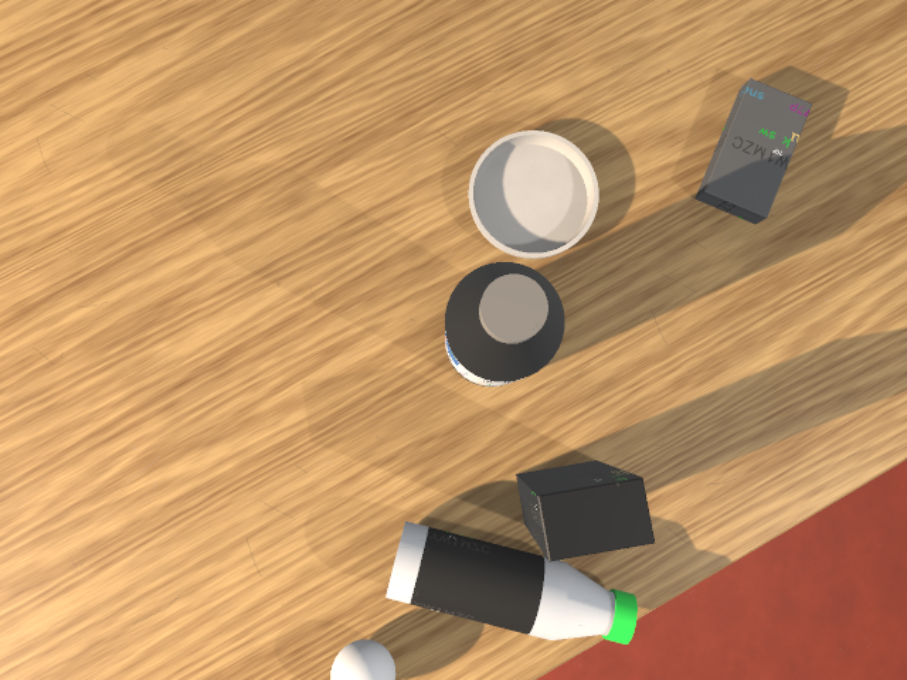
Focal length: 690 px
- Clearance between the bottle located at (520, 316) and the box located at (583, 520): 0.06m
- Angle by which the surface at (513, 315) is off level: 0°
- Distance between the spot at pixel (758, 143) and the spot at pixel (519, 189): 0.16m
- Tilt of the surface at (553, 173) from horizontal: 0°
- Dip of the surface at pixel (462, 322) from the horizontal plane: 61°
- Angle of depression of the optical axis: 85°
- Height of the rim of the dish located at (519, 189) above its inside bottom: 0.01m
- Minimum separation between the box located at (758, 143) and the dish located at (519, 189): 0.07m
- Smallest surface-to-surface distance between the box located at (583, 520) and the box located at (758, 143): 0.19m
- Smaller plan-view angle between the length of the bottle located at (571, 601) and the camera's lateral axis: 14°
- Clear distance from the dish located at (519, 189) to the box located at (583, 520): 0.14m
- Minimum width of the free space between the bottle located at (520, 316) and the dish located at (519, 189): 0.03m
